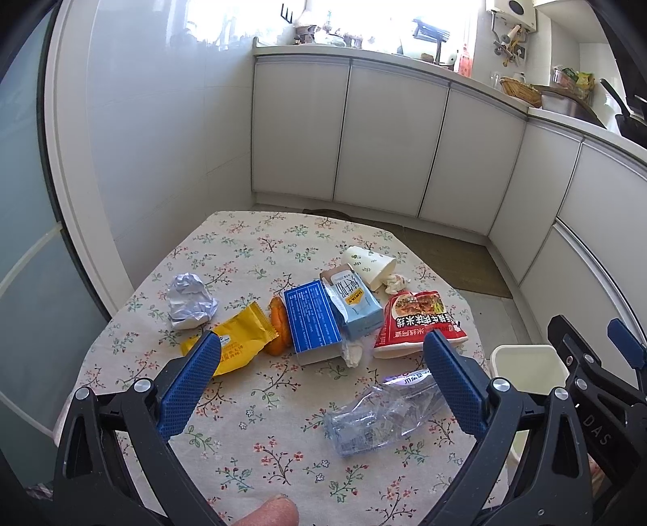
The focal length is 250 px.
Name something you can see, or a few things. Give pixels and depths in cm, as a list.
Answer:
- desk [263, 457]: 20.1 cm

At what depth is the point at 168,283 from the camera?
1.248ft

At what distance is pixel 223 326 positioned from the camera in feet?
1.005

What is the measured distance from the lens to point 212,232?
51.6 centimetres

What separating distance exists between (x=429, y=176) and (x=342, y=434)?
1018mm

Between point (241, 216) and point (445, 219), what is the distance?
2.995 feet

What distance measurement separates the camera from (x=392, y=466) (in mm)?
201

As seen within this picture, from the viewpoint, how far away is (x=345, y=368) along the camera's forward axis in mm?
303

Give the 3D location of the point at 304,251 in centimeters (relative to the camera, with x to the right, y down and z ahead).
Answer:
(-3.6, -2.6, 47.7)

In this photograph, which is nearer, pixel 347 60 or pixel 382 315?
pixel 382 315

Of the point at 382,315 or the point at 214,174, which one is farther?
the point at 214,174

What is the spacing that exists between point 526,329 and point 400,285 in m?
0.728

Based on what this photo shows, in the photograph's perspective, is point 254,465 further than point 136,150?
No

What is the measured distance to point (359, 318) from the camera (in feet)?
0.951

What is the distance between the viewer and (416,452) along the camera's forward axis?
21.4cm

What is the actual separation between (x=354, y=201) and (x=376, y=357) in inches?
34.52

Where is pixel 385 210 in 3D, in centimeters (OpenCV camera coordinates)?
(28.4, -24.6, 108.9)

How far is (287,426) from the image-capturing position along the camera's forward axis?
0.771 feet
